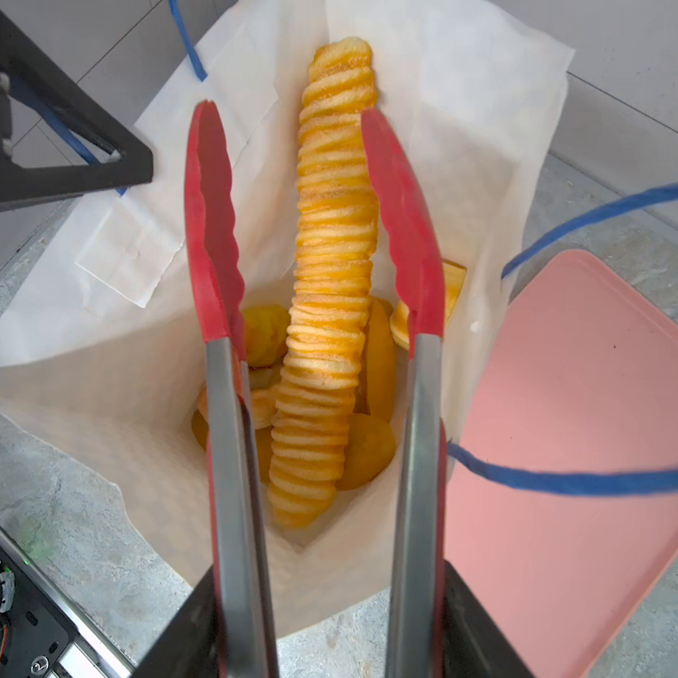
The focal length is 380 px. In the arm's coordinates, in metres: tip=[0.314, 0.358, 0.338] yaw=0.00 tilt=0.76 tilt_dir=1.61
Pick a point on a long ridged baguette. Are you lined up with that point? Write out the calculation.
Long ridged baguette: pixel (329, 295)
Spot straight below the gripper: (343, 505)
Offset right in the image ≈ -0.008 m
Offset up in the image ≈ 0.134 m
Image right, in the arm's axes = (cos(yaw), sin(yaw)) = (cos(0.00), sin(0.00)) = (1.000, 0.000)
Image up, in the arm's axes = (-sin(yaw), cos(yaw)) = (0.000, 1.000)
Move = offset right * image right + offset up * image up = -0.008 * (1.000, 0.000) + 0.134 * (0.000, 1.000) = (-0.008, 0.134) m
Target = tip + move = (0.314, 0.358) + (-0.008, 0.134) = (0.306, 0.492) m
Distance to move = sqrt((-0.008)^2 + 0.134^2) = 0.134 m
Lined up (within 0.02 m)? 0.134 >= 0.02, so no
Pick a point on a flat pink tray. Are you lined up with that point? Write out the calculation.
Flat pink tray: pixel (598, 439)
Spot straight below the gripper: (343, 505)
Offset right in the image ≈ 0.268 m
Offset up in the image ≈ 0.064 m
Image right, in the arm's axes = (cos(yaw), sin(yaw)) = (cos(0.00), sin(0.00)) = (1.000, 0.000)
Image up, in the arm's axes = (-sin(yaw), cos(yaw)) = (0.000, 1.000)
Move = offset right * image right + offset up * image up = 0.268 * (1.000, 0.000) + 0.064 * (0.000, 1.000) = (0.268, 0.064) m
Target = tip + move = (0.314, 0.358) + (0.268, 0.064) = (0.582, 0.422) m
Distance to move = sqrt(0.268^2 + 0.064^2) = 0.276 m
Lined up (within 0.02 m)? 0.276 >= 0.02, so no
